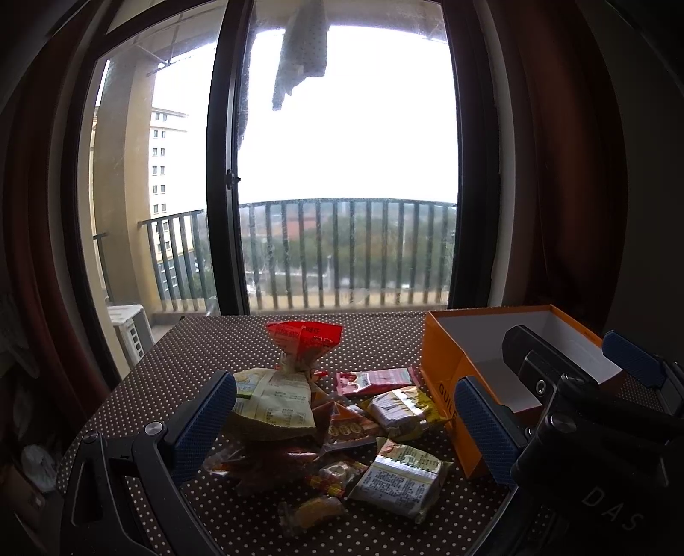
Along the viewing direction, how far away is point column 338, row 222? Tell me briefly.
Estimated at 0.804 metres.
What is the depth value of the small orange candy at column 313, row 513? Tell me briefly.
Somewhere near 0.183 metres.
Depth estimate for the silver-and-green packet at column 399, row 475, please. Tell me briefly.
0.215 metres.
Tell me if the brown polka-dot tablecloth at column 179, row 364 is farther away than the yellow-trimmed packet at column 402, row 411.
yes
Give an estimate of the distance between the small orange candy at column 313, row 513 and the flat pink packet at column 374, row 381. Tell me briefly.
I'd say 0.237 metres.
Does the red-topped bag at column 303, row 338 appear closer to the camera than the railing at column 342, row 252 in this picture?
yes
